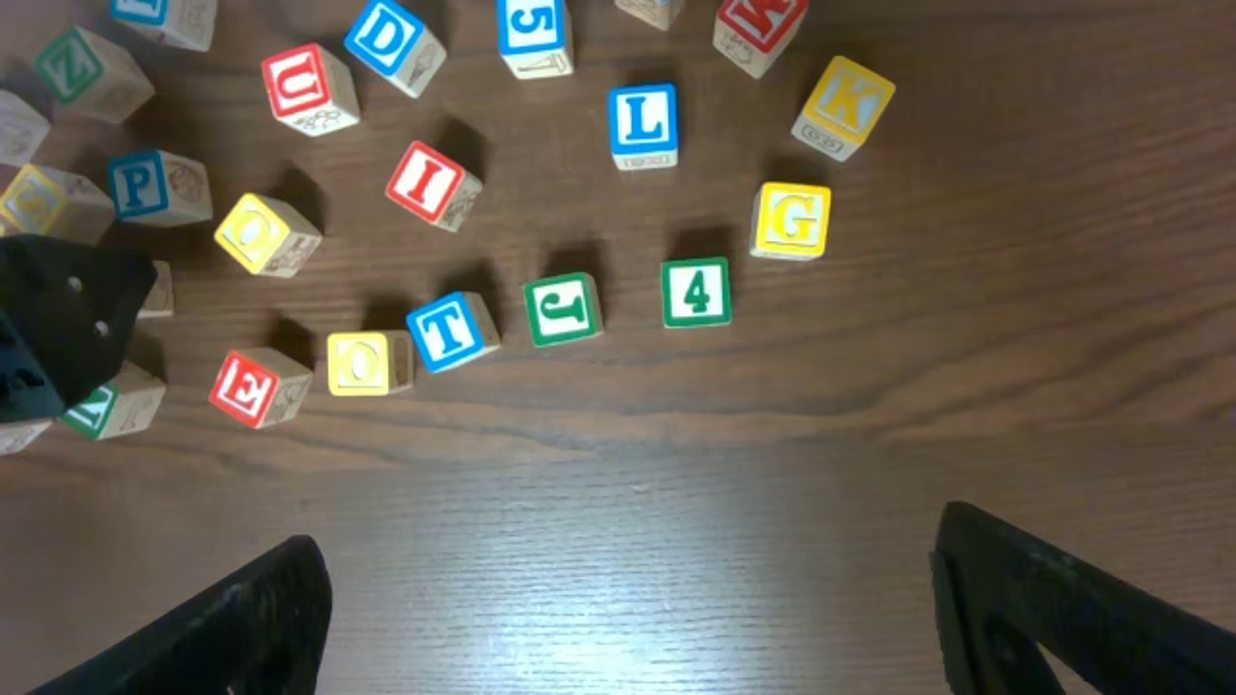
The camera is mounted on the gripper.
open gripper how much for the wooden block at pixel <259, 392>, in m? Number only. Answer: 0.042
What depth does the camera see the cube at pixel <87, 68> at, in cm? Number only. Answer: 30.7
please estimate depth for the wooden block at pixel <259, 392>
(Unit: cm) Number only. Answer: 30.5
